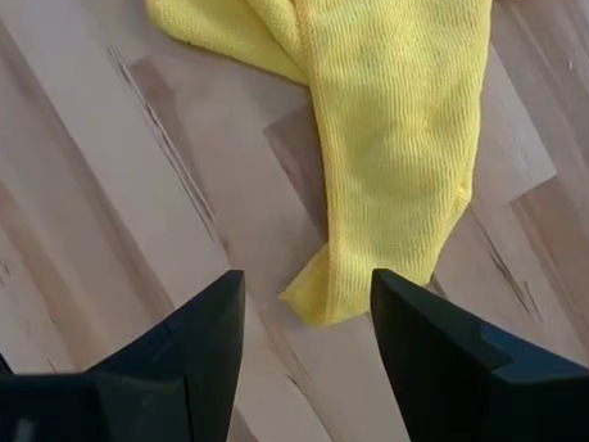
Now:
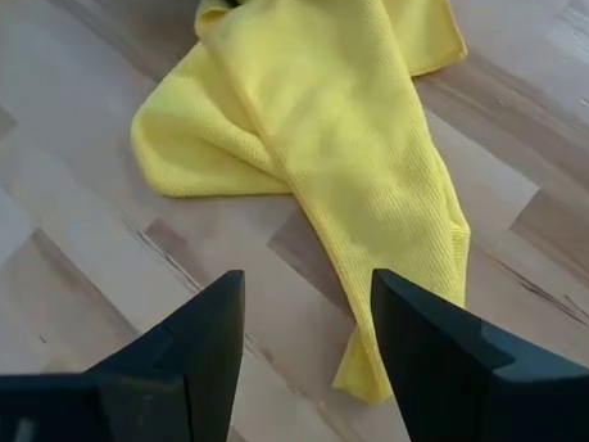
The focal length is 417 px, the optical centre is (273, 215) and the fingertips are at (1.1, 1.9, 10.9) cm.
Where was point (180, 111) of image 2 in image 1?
out of view
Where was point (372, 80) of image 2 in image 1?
out of view
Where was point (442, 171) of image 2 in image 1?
[475, 130]
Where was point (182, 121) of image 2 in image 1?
out of view
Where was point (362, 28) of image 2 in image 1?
out of view
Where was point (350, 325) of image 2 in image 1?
[320, 244]
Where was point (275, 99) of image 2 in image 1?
out of view
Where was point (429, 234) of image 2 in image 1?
[436, 193]
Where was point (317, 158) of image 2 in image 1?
[352, 65]
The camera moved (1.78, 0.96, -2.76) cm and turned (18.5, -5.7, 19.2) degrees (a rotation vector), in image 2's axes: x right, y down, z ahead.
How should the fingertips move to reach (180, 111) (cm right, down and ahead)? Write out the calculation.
Match in image 1: out of view, so can't triangulate
Depth by eye ≈ 24.7 cm
Right of the camera = (x - centre x) × depth / focal length = (180 - 273) × 24.7 / 417 = -5.5 cm
Down from the camera = (y - centre y) × depth / focal length = (111 - 215) × 24.7 / 417 = -6.2 cm
Offset = (right, down, depth) - fingertips = (-5.5, -6.2, 24.7) - (1.1, 1.9, 10.9) = (-6.6, -8.1, 13.8) cm
If I closed now, would that point be between the fingertips? no
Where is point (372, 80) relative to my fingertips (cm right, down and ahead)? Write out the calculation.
Match in image 1: out of view, so can't triangulate
Depth by eye ≈ 24.5 cm
Right of the camera = (x - centre x) × depth / focal length = (372 - 273) × 24.5 / 417 = 5.8 cm
Down from the camera = (y - centre y) × depth / focal length = (80 - 215) × 24.5 / 417 = -7.9 cm
Offset = (right, down, depth) - fingertips = (5.8, -7.9, 24.5) - (1.1, 1.9, 10.9) = (4.7, -9.8, 13.6) cm
If I closed now, would that point be between the fingertips? no
